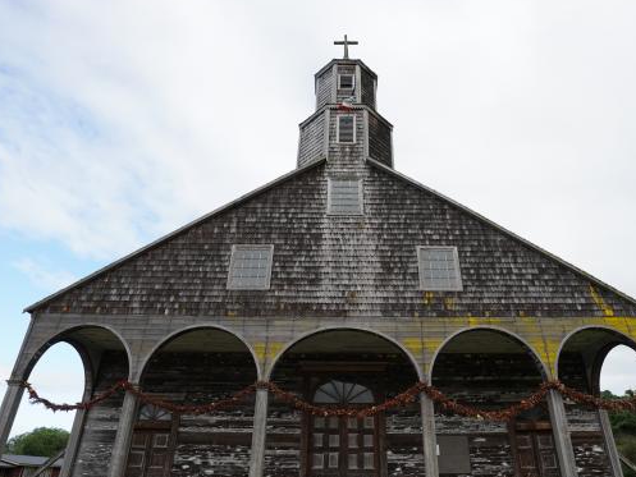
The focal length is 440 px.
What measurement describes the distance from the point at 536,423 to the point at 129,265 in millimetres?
11823

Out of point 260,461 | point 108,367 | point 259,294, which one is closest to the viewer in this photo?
point 260,461

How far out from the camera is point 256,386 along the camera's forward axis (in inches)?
395

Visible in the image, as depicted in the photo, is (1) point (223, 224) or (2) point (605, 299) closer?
(2) point (605, 299)

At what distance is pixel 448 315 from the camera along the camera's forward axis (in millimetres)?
10567

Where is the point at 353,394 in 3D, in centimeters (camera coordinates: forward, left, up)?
(1231, -102, -441)

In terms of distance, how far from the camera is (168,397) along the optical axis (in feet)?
41.5

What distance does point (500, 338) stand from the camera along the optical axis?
11336mm

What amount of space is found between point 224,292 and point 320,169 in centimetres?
505

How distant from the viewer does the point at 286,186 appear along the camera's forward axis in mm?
13549

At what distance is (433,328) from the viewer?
1041 centimetres

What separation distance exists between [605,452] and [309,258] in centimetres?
961

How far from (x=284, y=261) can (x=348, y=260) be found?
170 cm

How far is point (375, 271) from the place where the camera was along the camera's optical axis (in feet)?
37.7

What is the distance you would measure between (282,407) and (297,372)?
101 cm

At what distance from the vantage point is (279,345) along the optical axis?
10444mm

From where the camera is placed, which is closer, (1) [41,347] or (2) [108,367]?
(1) [41,347]

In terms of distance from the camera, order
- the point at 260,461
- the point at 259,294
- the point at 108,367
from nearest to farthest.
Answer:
the point at 260,461 < the point at 259,294 < the point at 108,367

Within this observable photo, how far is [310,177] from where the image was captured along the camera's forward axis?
1379 cm

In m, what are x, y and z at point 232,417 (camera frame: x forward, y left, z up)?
(12.36, 2.36, -4.99)

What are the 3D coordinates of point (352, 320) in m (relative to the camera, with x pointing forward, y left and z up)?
(10.67, -0.85, -2.00)

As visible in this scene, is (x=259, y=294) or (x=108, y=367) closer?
(x=259, y=294)

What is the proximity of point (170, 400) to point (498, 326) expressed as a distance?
9071 millimetres
